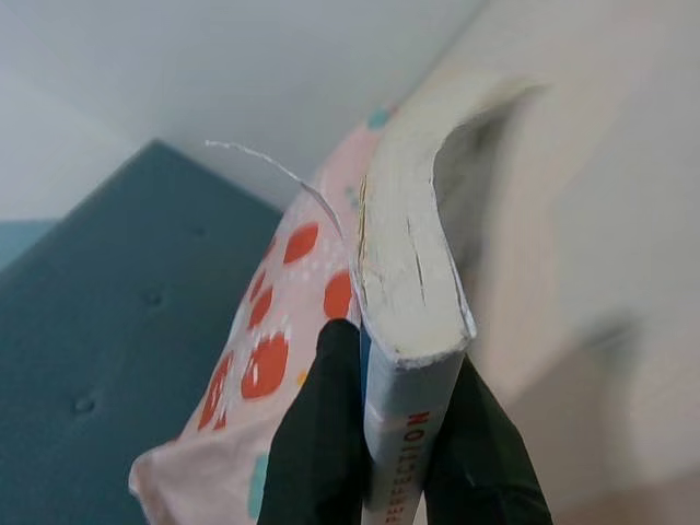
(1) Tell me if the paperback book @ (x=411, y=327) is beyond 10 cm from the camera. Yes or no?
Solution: no
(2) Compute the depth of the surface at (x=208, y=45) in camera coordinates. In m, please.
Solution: I'd say 0.887 m.
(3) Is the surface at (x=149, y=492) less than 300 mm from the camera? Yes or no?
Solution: no
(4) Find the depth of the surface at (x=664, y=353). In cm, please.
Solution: Roughly 23.9 cm from the viewpoint.
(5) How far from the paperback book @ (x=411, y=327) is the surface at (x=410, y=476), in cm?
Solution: 3.1 cm or so.
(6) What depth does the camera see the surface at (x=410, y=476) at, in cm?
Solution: I'd say 7.5 cm.
